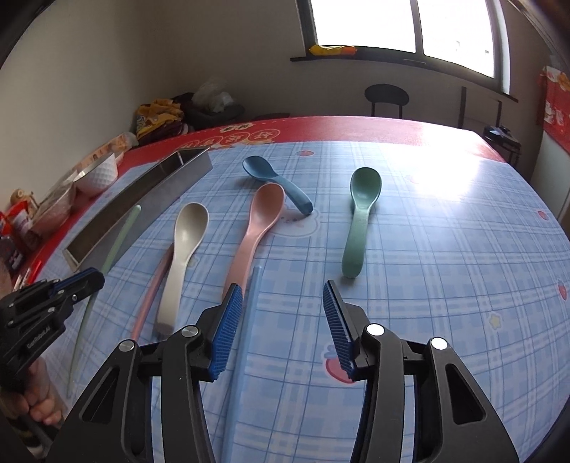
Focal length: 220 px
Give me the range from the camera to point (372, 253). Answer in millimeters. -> About 182 mm
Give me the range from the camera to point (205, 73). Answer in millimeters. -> About 1027 mm
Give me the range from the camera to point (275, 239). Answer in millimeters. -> About 212 mm
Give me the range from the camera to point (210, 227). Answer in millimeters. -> About 241 mm
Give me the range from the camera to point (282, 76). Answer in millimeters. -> About 1003 mm
